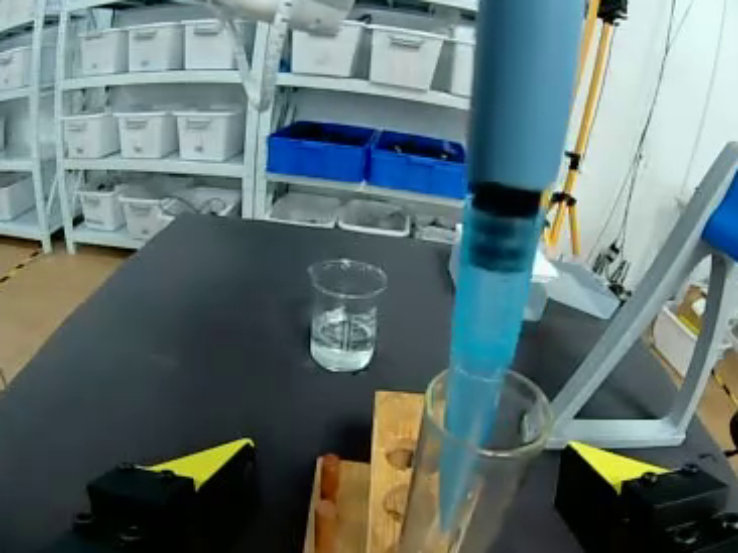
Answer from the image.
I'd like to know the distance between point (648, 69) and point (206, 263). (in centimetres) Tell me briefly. Best guess: 251 cm.
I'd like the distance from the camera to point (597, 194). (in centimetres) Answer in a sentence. Point (597, 194) sits about 221 cm away.
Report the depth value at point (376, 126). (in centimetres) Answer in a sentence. The camera is 216 cm from point (376, 126).
